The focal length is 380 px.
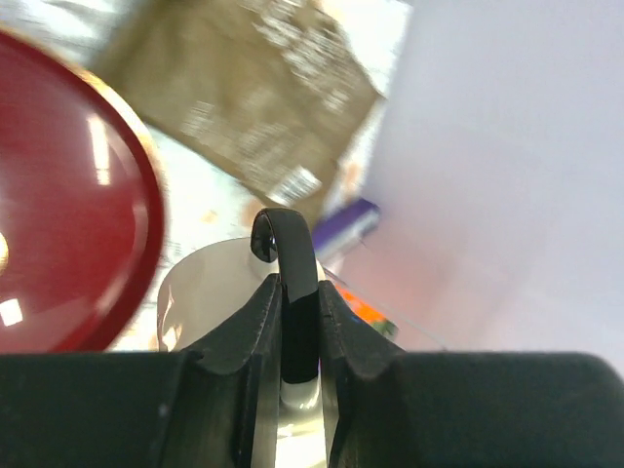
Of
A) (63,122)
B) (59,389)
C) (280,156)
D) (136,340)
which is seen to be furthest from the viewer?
(136,340)

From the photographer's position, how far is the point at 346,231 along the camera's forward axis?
57.8 centimetres

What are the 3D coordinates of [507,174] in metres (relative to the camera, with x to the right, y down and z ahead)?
(0.270, -0.084, 0.504)

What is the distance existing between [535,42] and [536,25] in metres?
0.02

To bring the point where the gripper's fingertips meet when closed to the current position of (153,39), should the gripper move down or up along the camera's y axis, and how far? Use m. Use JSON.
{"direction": "up", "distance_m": 0.155}

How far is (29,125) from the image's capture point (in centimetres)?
24.4

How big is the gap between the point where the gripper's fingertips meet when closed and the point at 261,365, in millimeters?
83

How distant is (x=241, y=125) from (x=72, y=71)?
0.464 ft

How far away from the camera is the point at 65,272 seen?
1.007 ft

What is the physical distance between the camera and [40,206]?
0.885 feet

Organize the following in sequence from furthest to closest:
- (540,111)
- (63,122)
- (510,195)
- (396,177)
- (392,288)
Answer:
(392,288)
(396,177)
(510,195)
(540,111)
(63,122)

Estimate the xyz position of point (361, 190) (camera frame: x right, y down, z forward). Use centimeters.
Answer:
(9.7, -8.0, 65.1)

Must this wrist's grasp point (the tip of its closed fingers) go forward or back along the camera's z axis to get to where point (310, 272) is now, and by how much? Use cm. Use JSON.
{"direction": "back", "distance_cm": 1.9}

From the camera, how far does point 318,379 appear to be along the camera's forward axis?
0.13 meters

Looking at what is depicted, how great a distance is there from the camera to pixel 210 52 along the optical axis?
28.5cm

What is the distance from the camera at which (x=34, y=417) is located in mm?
30

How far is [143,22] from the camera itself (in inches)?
10.17

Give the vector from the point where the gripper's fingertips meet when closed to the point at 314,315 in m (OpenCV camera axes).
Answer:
(0.005, 0.007, -0.024)

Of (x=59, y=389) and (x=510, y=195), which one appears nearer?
(x=59, y=389)

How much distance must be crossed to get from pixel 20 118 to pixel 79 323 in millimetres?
183

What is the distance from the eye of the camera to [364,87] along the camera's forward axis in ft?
1.34

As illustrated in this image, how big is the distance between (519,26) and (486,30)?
3.7 cm

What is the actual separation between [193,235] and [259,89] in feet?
0.54

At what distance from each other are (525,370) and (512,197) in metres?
0.55

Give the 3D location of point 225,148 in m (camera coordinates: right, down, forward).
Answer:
(-0.070, -0.079, 0.341)

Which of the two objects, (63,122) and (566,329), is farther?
(566,329)

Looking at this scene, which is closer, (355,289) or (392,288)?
(392,288)
